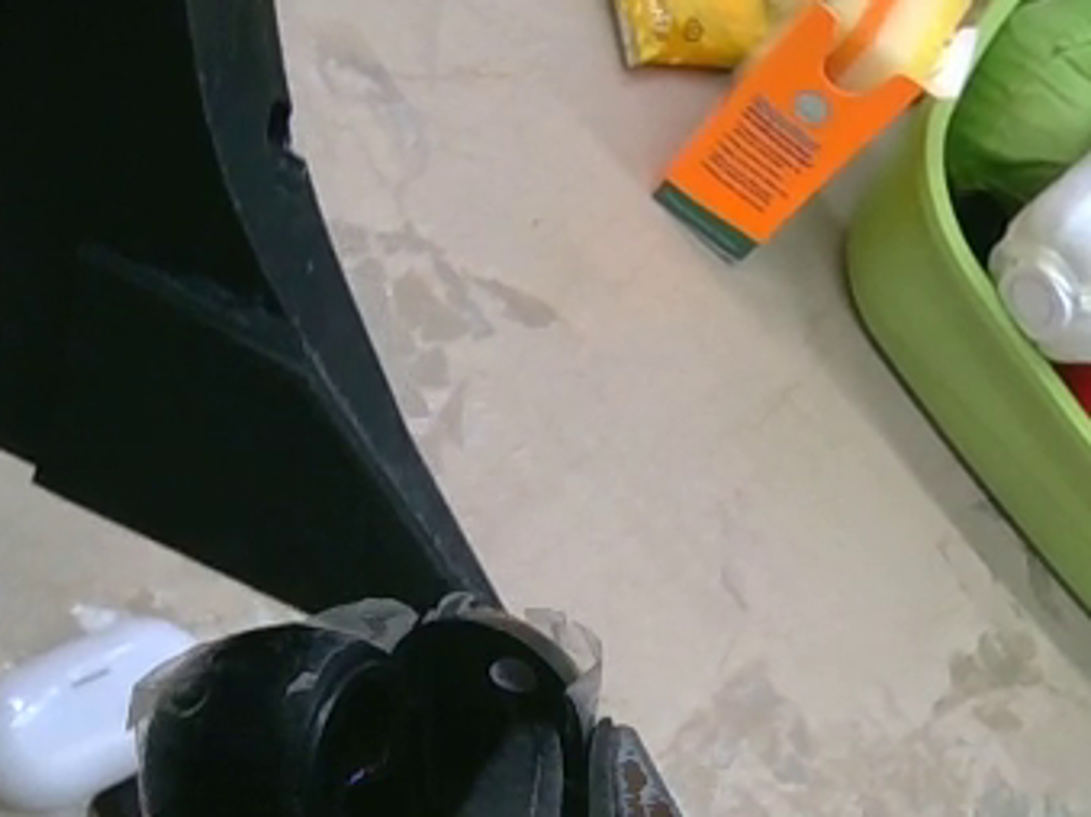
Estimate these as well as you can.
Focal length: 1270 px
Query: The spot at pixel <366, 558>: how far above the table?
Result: 22.9 centimetres
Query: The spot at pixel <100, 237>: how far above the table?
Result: 25.0 centimetres
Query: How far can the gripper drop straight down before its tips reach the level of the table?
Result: 24.5 centimetres
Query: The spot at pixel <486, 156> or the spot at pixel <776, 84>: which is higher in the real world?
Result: the spot at pixel <776, 84>
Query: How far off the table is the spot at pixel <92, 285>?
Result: 24.4 centimetres
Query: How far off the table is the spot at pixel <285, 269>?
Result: 25.6 centimetres
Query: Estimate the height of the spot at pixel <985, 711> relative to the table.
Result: 0.0 centimetres
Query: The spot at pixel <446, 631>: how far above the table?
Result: 24.9 centimetres
